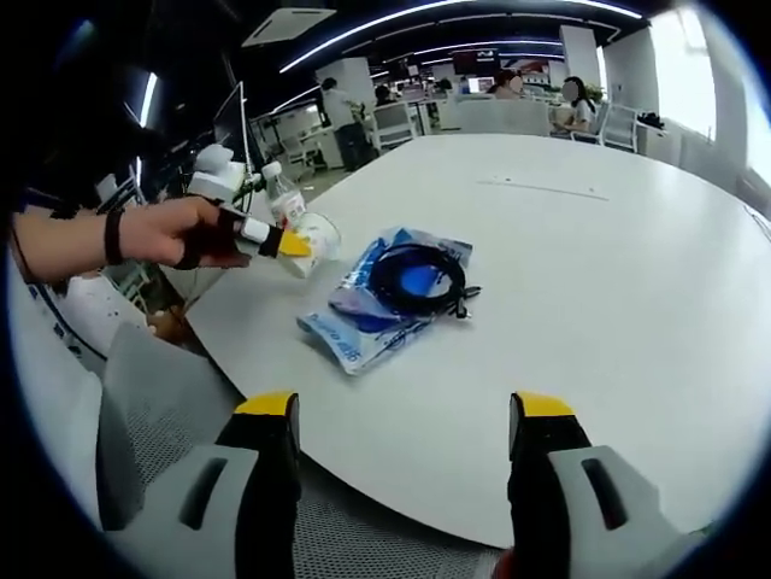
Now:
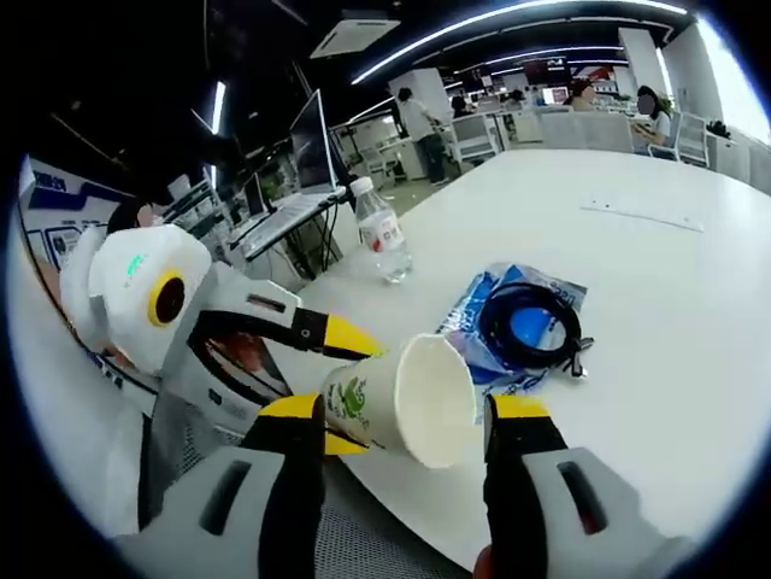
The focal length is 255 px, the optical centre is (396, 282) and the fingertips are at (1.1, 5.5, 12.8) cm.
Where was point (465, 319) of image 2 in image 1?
[359, 279]
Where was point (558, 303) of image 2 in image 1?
[445, 259]
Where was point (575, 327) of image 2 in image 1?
[460, 278]
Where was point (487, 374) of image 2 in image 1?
[376, 321]
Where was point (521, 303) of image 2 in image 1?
[410, 262]
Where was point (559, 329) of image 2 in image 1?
[446, 281]
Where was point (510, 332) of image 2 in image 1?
[399, 286]
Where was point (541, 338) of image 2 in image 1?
[429, 289]
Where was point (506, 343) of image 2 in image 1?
[393, 293]
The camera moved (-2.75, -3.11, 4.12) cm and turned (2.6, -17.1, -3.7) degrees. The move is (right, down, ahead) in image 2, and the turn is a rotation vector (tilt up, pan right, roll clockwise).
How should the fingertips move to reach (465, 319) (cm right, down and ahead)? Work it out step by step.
In image 1: (359, 279)
Lens distortion: too large to triangulate
Estimated depth ≈ 28.2 cm
Right of the camera ≈ 7.9 cm
Down from the camera ≈ 4.2 cm
From the fingertips = (right, down, depth) - fingertips = (7.9, 4.2, 28.2) - (1.1, 5.5, 12.8) = (6.8, -1.3, 15.4) cm
Is that point where the fingertips would close? no
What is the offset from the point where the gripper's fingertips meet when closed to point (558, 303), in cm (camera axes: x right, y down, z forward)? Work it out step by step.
In image 1: (445, 259)
Lens distortion: too large to triangulate
Estimated depth ≈ 23.7 cm
Right of the camera ≈ 17.6 cm
Down from the camera ≈ 2.3 cm
From the fingertips = (right, down, depth) - fingertips = (17.6, 2.3, 23.7) - (1.1, 5.5, 12.8) = (16.5, -3.2, 10.9) cm
Is that point where the fingertips would close? no
